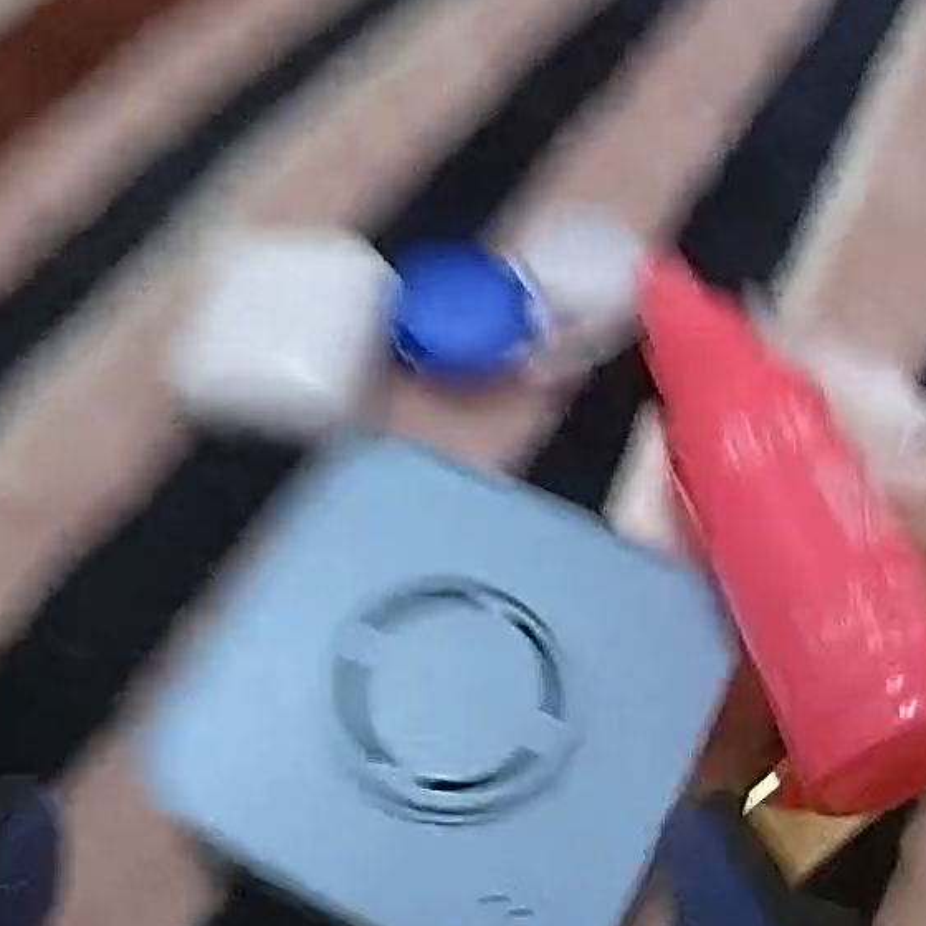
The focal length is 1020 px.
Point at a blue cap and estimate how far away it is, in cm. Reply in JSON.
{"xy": [460, 311], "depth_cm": 21.5}
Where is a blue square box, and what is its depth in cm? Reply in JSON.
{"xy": [440, 692], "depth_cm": 16.0}
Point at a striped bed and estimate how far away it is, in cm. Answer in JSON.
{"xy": [27, 105], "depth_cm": 28.2}
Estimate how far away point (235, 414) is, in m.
0.210
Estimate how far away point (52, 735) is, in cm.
18.8
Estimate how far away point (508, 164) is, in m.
0.252
